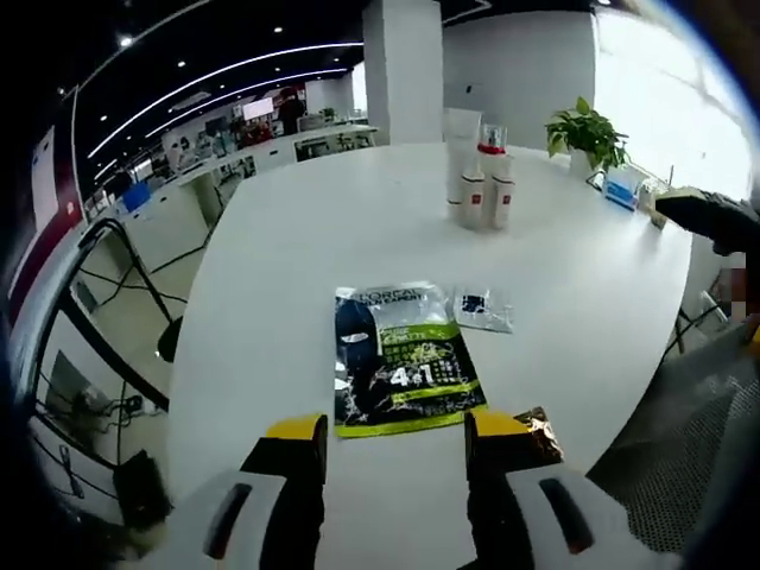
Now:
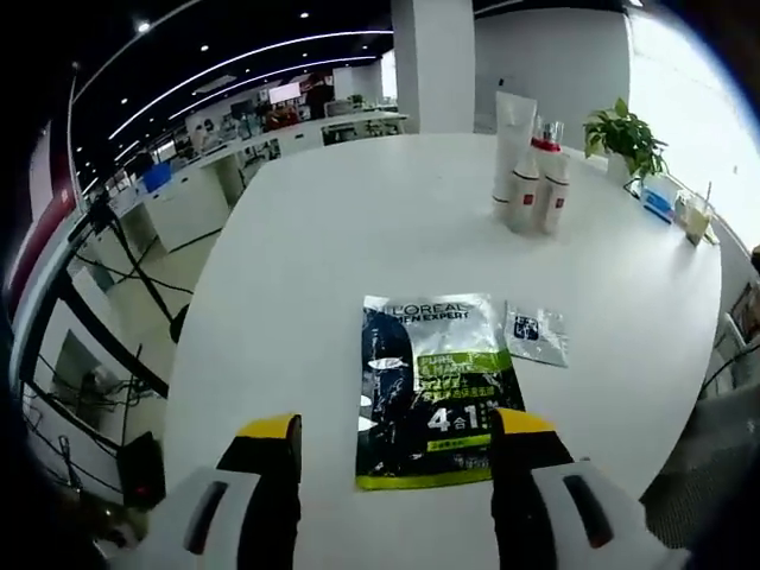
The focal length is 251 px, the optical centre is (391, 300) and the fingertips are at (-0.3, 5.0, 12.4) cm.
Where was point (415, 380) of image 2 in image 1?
[379, 348]
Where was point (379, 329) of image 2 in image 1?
[349, 312]
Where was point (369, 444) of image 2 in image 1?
[344, 400]
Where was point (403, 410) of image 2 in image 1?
[370, 372]
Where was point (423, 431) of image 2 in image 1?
[387, 387]
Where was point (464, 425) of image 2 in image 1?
[421, 380]
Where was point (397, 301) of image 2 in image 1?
[362, 289]
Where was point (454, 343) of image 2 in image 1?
[410, 318]
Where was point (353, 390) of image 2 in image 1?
[329, 361]
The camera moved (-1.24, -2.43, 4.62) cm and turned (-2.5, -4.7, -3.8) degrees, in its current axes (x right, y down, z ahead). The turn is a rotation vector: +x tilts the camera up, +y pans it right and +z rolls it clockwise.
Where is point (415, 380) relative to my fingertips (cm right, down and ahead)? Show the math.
Match in image 1: (379, 348)
Lens distortion: small
Without the rotation = (379, 348) rotated by (2.5, 4.7, 3.8) degrees = (397, 336)
Shift in y = 336 − 380 = -44 px
Pixels from centre = 336 − 300 = 36 px
Depth = (focal length × move down − pixels from centre × move ahead) ÷ shift = (251 × (-2.43) − 36 × 4.62) ÷ (-44) = (-609.93 − 166.32) ÷ (-44) = -776.25 ÷ (-44) = 17.6 cm
Right of the camera ≈ 1.7 cm
Down from the camera ≈ 5.8 cm
From the fingertips = (right, down, depth) − fingertips = (1.7, 5.8, 17.6) − (-0.3, 5.0, 12.4) = (2.0, 0.8, 5.2) cm
Between the fingers? no
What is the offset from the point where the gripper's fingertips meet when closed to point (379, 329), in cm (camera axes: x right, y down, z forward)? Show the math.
Match in image 1: (349, 312)
Lens distortion: small
Without the rotation = (349, 312) rotated by (2.5, 4.7, 3.8) degrees = (370, 299)
Shift in y = 299 − 329 = -30 px
Pixels from centre = 299 − 300 = -1 px
Depth = (focal length × move down − pixels from centre × move ahead) ÷ shift = (251 × (-2.43) − (-1) × 4.62) ÷ (-30) = (-609.93 − (-4.62)) ÷ (-30) = -605.31 ÷ (-30) = 20.2 cm
Right of the camera = (x − centre x) × depth ÷ focal length = (379 − 391) × 20.2 ÷ 251 = -1.0 cm
Down from the camera = (y − centre y) × depth ÷ focal length = (329 − 300) × 20.2 ÷ 251 = 2.3 cm
From the fingertips = (right, down, depth) − fingertips = (-1.0, 2.3, 20.2) − (-0.3, 5.0, 12.4) = (-0.7, -2.7, 7.8) cm
Between the fingers? no
